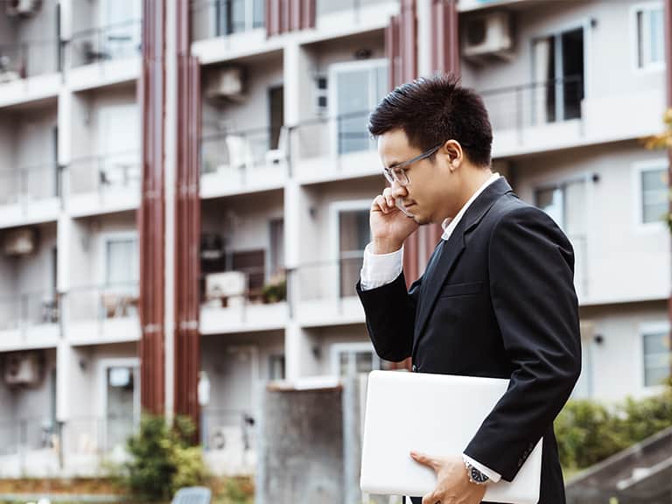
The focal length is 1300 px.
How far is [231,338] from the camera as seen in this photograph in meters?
23.1

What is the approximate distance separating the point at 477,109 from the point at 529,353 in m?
0.58

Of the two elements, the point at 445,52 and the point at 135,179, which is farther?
the point at 135,179

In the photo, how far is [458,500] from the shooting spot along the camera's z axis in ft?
8.50

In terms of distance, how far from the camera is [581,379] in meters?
18.8

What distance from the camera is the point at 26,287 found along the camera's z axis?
84.9 feet

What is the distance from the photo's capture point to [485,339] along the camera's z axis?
2.73 m

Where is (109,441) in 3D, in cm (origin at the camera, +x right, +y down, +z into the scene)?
(-407, 341, 2334)

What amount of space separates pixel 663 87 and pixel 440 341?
16.2 m

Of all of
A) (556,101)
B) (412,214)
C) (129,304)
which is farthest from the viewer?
(129,304)

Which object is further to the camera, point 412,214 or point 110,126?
point 110,126

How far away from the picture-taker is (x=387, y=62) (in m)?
21.3

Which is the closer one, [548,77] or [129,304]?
[548,77]

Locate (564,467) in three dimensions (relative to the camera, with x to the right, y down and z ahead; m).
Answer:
(2.98, 2.81, 16.89)

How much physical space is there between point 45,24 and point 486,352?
974 inches

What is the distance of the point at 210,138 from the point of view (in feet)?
76.3

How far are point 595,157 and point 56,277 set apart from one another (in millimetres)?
11525

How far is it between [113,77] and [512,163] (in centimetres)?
824

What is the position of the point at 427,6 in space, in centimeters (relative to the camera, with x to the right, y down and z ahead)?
(142, -381, 2014)

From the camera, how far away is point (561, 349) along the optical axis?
8.39ft

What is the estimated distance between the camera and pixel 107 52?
25125mm

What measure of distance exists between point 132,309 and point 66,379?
176 cm

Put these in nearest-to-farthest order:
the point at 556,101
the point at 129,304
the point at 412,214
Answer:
the point at 412,214 → the point at 556,101 → the point at 129,304
